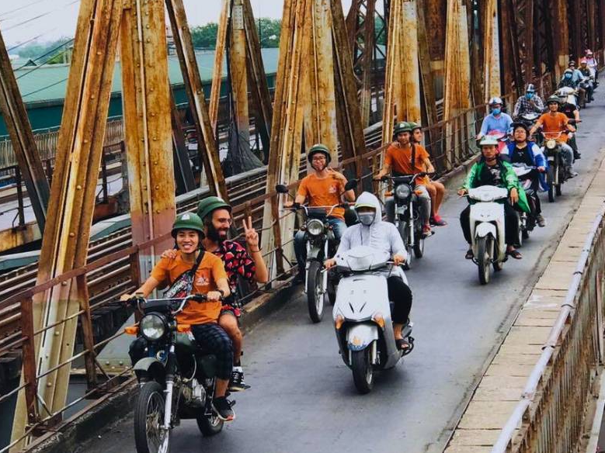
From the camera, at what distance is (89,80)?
29.3 ft

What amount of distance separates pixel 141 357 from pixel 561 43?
130 feet

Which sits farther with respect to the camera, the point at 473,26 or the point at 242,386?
the point at 473,26

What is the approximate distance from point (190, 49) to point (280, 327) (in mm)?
2728

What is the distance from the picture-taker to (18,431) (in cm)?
831

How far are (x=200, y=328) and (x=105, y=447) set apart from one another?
109 centimetres

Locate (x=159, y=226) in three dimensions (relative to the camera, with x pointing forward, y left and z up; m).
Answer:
(10.31, 1.16, 0.00)

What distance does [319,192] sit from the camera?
41.3ft

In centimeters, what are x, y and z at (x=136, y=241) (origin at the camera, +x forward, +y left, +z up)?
(1034, 136, -12)

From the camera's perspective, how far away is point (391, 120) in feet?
65.8

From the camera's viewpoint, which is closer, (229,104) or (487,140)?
(487,140)

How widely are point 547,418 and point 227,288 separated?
2110 mm

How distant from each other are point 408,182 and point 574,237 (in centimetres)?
224

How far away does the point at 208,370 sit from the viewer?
7988 millimetres

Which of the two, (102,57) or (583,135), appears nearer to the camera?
(102,57)

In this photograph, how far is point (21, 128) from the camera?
12.5m

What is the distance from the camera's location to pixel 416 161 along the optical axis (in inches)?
574

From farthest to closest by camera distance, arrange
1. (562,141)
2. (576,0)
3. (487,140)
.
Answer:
1. (576,0)
2. (562,141)
3. (487,140)

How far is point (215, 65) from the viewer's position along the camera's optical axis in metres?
22.0

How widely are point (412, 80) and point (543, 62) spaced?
28624 mm

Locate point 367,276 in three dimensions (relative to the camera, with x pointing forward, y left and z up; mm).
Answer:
(9636, -494, -380)

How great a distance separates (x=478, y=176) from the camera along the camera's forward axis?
14.0 m

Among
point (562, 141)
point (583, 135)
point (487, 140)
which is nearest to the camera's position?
point (487, 140)
